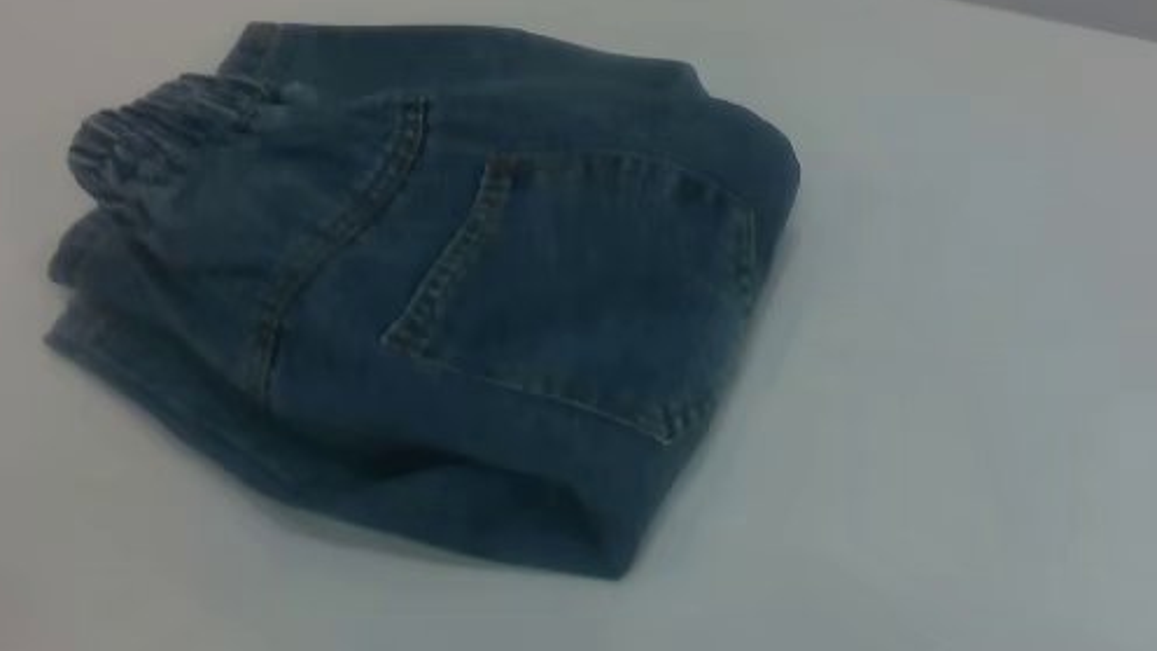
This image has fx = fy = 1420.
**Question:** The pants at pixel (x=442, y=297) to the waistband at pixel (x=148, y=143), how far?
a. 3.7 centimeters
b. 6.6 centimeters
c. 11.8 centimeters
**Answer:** c

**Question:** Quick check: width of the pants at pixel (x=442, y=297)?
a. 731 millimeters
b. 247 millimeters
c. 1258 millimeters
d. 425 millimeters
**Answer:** b

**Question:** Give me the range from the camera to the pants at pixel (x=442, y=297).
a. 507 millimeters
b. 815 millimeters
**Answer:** a

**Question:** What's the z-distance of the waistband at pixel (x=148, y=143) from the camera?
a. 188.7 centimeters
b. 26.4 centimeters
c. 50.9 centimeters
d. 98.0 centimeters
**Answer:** c

